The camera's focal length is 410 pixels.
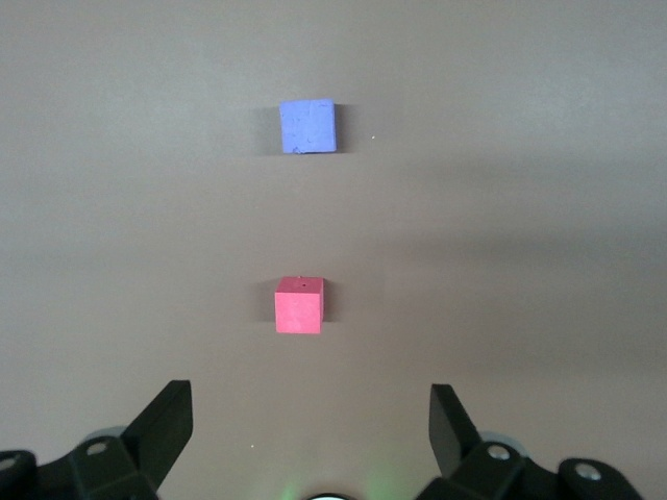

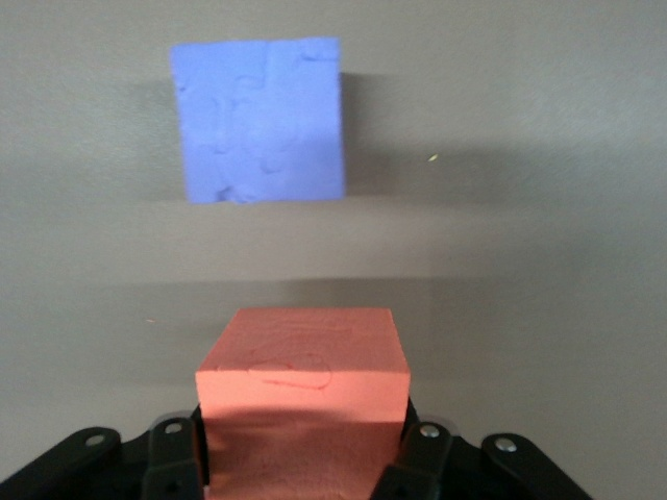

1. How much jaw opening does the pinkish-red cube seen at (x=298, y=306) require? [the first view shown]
Roughly 6.5 centimeters
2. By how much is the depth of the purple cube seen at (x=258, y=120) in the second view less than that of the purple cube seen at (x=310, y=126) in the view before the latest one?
32.0 centimeters
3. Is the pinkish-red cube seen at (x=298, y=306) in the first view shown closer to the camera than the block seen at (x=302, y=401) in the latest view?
No
